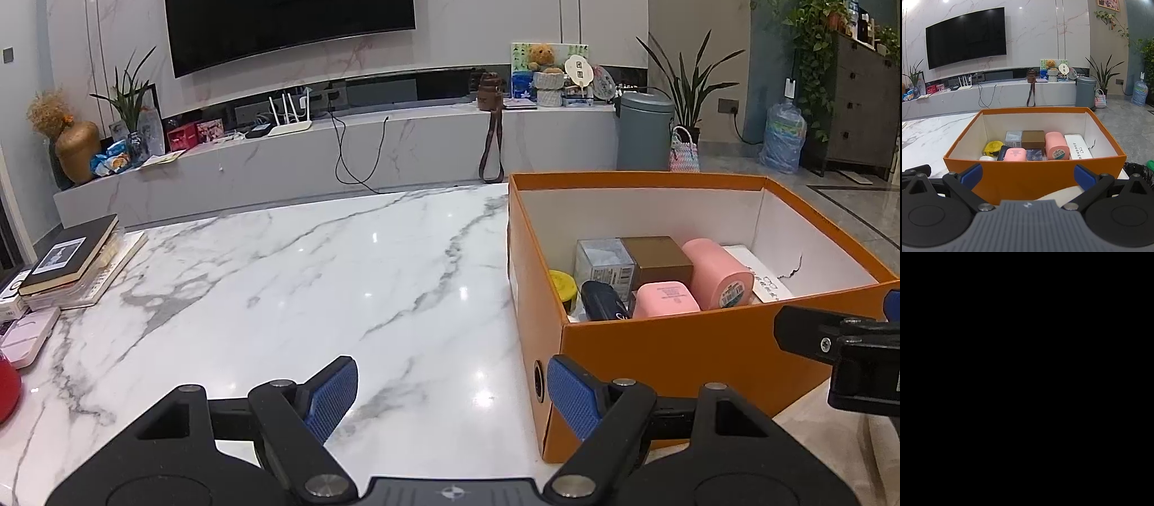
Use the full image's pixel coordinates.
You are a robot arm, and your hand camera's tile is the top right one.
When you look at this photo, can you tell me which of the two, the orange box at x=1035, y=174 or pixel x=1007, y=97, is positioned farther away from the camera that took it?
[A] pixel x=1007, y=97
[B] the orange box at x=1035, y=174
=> [A]
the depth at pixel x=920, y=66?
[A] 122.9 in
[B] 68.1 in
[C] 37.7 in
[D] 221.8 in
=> [B]
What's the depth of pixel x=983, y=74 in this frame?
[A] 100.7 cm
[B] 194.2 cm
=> [B]
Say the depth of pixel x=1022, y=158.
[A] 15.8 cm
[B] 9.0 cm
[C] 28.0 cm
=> [C]
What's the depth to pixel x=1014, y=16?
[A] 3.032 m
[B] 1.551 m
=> [B]
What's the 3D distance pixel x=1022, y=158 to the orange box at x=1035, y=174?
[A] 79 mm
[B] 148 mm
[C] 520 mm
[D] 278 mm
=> [A]
